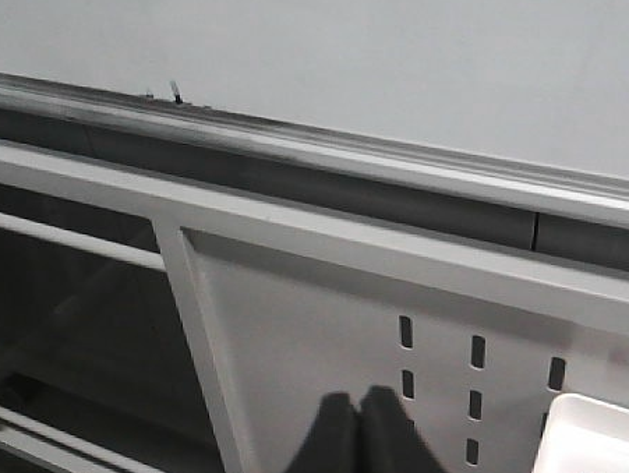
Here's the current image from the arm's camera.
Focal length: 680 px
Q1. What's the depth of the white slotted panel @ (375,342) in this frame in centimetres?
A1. ~38.1 centimetres

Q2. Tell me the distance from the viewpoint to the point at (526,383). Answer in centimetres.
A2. ~34.5 centimetres

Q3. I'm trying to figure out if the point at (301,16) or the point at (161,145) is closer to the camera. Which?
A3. the point at (301,16)

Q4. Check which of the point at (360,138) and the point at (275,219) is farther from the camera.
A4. the point at (275,219)

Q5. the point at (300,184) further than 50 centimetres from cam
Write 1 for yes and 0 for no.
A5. 0

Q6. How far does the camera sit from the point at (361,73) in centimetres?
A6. ~27.7 centimetres

